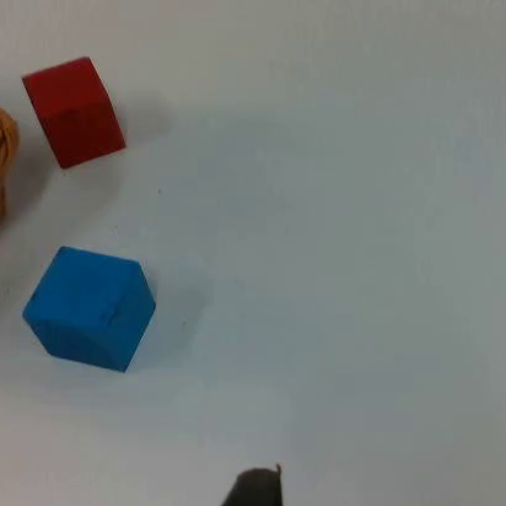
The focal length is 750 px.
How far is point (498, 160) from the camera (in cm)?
52.5
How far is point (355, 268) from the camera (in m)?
0.479
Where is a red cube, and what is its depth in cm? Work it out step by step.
Pixel: (68, 95)
Edge pixels: (40, 124), (108, 99)
Span in the image = √((108 - 40)² + (124 - 99)²) = 72 px
Actual span ≈ 4.7 cm
Depth = focal length · actual span / span in the image = 750 · 4.7 / 72 = 49.0 cm
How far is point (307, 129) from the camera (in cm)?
54.9
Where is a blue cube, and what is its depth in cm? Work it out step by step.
Pixel: (90, 307)
Edge pixels: (32, 294), (148, 321)
Span in the image = √((148 - 32)² + (321 - 294)²) = 119 px
Actual span ≈ 6.8 cm
Depth = focal length · actual span / span in the image = 750 · 6.8 / 119 = 42.9 cm
